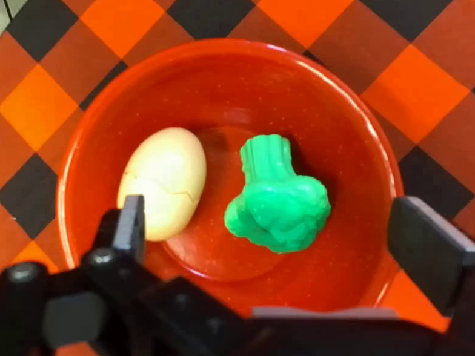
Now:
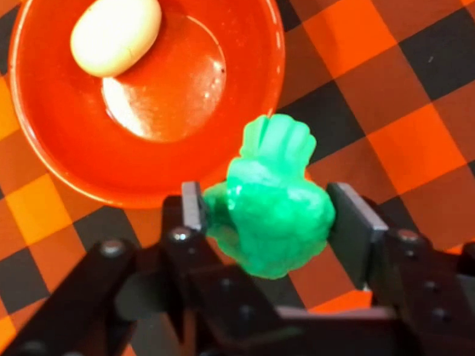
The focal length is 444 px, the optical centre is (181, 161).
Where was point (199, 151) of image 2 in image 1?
[297, 266]
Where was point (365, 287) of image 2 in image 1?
on the gripper
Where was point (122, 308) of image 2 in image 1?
on the gripper
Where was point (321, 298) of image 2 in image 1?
out of view
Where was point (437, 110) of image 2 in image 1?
out of view
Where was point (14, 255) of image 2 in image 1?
out of view
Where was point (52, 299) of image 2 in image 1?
on the gripper
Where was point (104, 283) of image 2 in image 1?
on the gripper
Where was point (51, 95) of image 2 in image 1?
hidden
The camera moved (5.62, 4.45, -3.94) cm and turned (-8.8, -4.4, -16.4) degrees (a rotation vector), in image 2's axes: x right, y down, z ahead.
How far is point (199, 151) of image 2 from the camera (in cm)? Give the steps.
Match in image 1: (297, 266)
Lens distortion: small
Without the rotation = (297, 266) rotated by (8.8, 4.4, 16.4) degrees = (305, 231)
Parallax in x = 305 - 199 = 106 px
Pixels from centre = 305 - 181 = 124 px
Depth = (focal length * move right - pixels from centre * move ahead) / parallax = (444 * 5.62 - 124 * (-3.94)) / 106 = (2495.28 - (-488.56)) / 106 = 2983.84 / 106 = 28.1 cm
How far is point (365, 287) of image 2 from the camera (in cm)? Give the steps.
Match in image 1: it moves with the camera, so can't triangulate
Estimated depth ~ 14.0 cm
